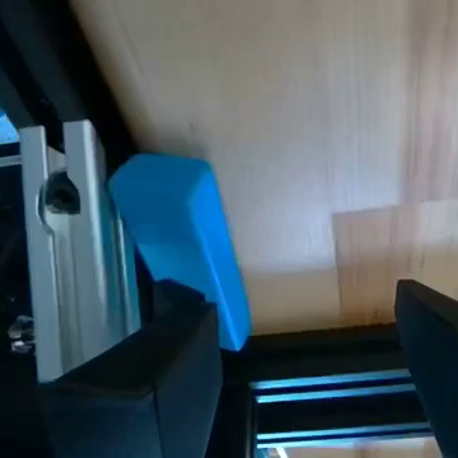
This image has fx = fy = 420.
does the gripper need to shift left to line up with the brushed silver aluminium bar @ (78, 242)
True or false?
Answer: true
